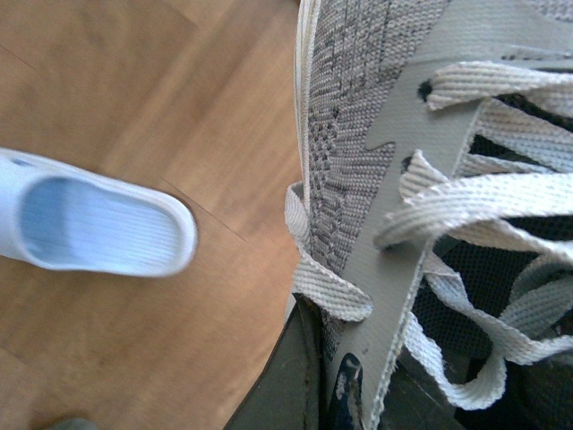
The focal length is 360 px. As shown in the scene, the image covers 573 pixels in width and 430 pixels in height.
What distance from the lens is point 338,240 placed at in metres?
0.079

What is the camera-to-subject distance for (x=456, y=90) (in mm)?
64

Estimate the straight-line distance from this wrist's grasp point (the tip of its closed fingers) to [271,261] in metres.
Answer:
0.272

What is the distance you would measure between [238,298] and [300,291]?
30.6 centimetres

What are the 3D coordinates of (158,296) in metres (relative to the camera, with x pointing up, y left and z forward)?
(-0.081, 0.133, 0.374)

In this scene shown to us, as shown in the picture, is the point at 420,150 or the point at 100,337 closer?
the point at 420,150

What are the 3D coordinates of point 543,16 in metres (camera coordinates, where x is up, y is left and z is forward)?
(0.037, -0.047, 0.065)

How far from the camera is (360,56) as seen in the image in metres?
0.082

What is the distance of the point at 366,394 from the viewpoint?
0.061 metres

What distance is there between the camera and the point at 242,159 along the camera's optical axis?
1.202 ft

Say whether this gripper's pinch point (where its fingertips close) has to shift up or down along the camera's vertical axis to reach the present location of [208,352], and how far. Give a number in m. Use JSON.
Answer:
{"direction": "down", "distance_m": 0.119}

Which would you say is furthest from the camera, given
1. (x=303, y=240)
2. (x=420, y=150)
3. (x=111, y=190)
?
(x=111, y=190)

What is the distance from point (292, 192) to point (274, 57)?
28.8 cm

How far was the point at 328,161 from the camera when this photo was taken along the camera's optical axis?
9.1 cm

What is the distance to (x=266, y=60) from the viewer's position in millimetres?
362

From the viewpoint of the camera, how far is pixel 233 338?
0.377 m

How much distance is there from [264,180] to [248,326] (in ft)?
0.505

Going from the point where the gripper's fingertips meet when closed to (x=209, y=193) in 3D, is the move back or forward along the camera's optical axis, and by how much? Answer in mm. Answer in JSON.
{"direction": "forward", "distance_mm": 266}

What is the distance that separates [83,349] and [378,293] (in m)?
0.408

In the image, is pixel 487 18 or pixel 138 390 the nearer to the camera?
pixel 487 18

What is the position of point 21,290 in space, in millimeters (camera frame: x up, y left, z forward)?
(-74, 275, 369)

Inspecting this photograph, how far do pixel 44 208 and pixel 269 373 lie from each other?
34.4 cm

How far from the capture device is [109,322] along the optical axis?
0.376 metres

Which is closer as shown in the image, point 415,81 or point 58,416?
point 415,81

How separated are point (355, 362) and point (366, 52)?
0.216ft

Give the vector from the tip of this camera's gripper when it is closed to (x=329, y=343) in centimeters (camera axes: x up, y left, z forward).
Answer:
(-0.5, 0.0, -2.6)

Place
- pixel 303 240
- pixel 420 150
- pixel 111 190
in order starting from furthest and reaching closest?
pixel 111 190 → pixel 303 240 → pixel 420 150
